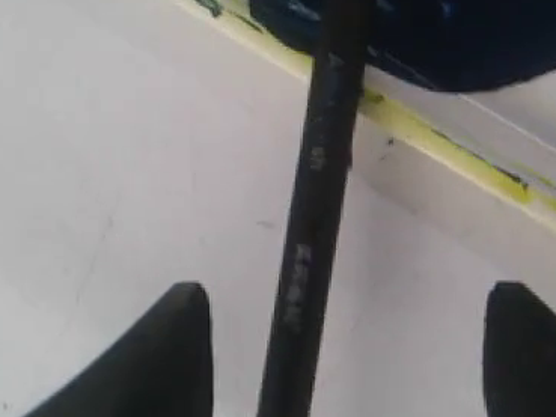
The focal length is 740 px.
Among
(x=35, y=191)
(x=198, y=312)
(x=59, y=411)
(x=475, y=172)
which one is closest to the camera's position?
(x=59, y=411)

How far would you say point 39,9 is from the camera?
0.620 ft

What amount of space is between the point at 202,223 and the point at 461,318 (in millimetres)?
65

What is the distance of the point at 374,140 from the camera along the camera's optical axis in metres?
0.178

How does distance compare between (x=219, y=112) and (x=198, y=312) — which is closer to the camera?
(x=198, y=312)

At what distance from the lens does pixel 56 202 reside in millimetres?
184

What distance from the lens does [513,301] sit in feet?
0.352

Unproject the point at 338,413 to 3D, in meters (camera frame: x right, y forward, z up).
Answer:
(0.014, 0.173, -0.046)

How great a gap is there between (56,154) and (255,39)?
56mm

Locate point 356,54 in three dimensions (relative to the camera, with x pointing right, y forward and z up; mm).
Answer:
(18, 164, 35)

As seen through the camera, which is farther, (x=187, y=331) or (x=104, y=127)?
(x=104, y=127)

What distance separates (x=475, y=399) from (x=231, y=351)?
5.7 centimetres

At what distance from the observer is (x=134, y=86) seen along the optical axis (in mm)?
185

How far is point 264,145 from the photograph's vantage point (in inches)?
7.10

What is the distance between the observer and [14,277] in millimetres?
183

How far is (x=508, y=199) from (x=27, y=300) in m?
0.114

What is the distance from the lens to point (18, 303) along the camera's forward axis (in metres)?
0.182

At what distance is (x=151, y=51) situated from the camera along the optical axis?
0.608 ft

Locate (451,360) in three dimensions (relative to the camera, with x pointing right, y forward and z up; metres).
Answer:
(0.040, 0.172, -0.035)

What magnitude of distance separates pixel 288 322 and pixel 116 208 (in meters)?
0.056

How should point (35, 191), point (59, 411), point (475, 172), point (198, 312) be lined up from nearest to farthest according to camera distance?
point (59, 411)
point (198, 312)
point (475, 172)
point (35, 191)
